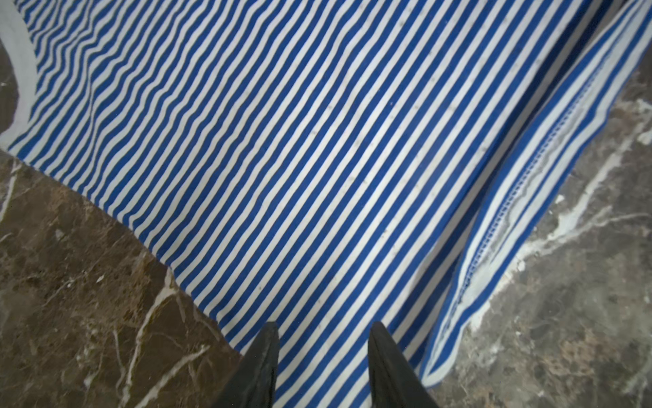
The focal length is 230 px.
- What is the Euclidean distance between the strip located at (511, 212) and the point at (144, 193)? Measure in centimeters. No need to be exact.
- Approx. 24 centimeters
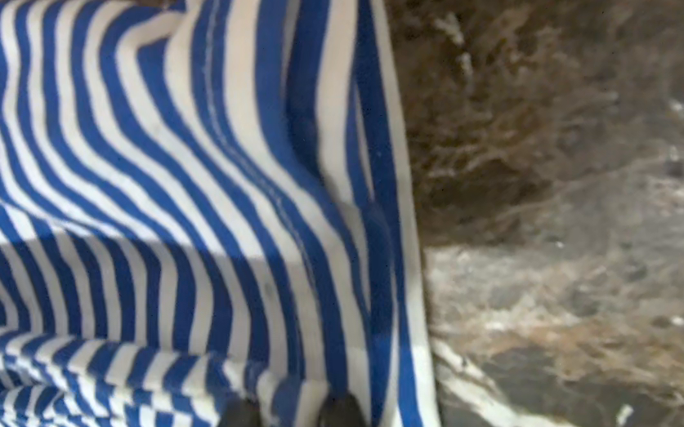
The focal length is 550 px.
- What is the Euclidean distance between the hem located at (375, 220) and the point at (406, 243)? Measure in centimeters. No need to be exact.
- Approx. 1 centimeter
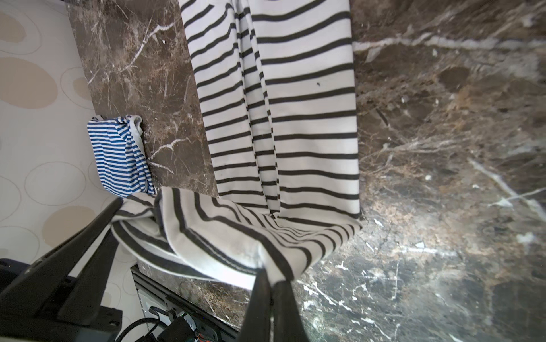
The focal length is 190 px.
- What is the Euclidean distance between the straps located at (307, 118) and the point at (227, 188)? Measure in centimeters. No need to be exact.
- Approx. 16 centimeters
